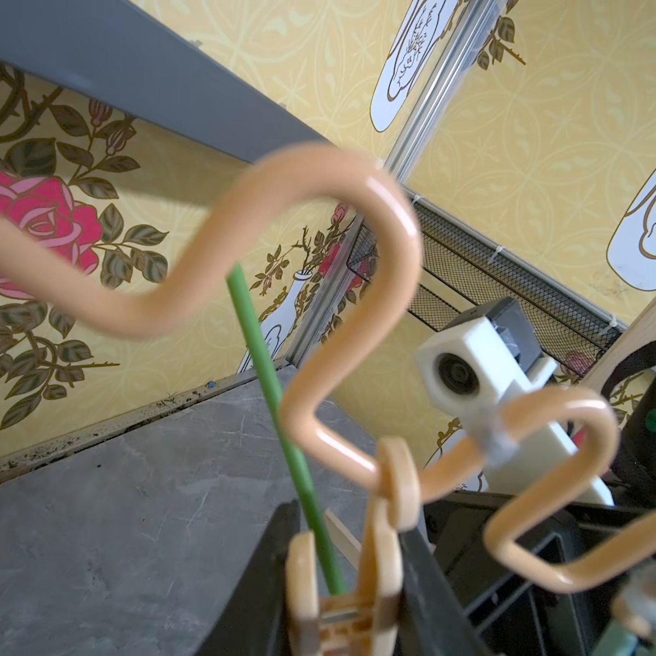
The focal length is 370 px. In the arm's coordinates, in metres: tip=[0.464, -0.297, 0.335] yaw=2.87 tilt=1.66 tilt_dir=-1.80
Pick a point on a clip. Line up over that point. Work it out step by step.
Clip: pixel (388, 545)
Spot straight below the gripper: (336, 525)
Offset right in the image ≈ 0.001 m
Offset up in the image ≈ -0.018 m
Image right, in the arm's axes = (cos(yaw), sin(yaw)) = (cos(2.87), sin(2.87)) = (-0.963, 0.268)
Image up, in the arm's axes = (-sin(yaw), cos(yaw)) = (-0.268, -0.963)
Move = offset right · image right + offset up · image up = 0.001 · (-0.963, 0.268) + (-0.018) · (-0.268, -0.963) = (0.004, 0.018) m
Goal = tip + move = (0.464, -0.297) + (0.004, 0.018) = (0.468, -0.279) m
Length of the move = √(0.004² + 0.018²) = 0.018 m
Lined up to begin with (within 0.02 m)? 0.018 < 0.02, so yes
